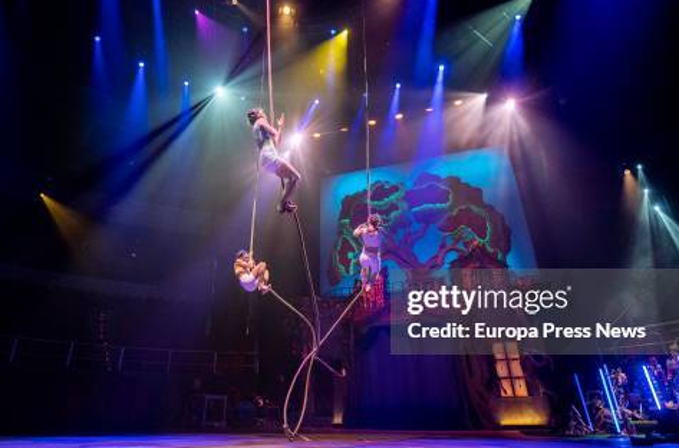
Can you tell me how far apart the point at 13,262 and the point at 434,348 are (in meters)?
12.4

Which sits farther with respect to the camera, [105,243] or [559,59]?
[105,243]

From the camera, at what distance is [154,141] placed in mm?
15182

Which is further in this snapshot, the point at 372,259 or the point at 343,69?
the point at 343,69

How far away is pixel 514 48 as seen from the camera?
1243 centimetres

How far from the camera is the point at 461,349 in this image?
1253 cm

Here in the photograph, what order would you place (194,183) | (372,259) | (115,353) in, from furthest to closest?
(194,183) → (115,353) → (372,259)

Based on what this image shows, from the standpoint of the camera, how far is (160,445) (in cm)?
774

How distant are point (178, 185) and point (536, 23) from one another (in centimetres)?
1219

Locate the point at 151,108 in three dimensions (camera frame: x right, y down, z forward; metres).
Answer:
(-5.68, -3.49, 13.89)

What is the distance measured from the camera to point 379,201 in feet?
52.4

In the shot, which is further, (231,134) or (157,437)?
(231,134)

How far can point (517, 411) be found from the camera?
12.1 meters

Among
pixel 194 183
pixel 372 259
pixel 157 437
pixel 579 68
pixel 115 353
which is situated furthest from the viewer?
pixel 194 183

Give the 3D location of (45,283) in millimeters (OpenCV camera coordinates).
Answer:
(-9096, 1839, 14131)

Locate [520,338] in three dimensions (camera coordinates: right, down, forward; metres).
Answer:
(4.71, 2.98, 12.76)

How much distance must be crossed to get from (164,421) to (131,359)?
2336 mm

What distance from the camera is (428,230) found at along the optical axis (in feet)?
48.9

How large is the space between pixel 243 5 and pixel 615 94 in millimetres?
9252

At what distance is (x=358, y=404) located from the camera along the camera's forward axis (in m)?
13.2

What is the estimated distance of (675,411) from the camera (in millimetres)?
8483

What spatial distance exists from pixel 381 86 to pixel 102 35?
7.63m

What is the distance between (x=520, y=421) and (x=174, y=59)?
1283 centimetres
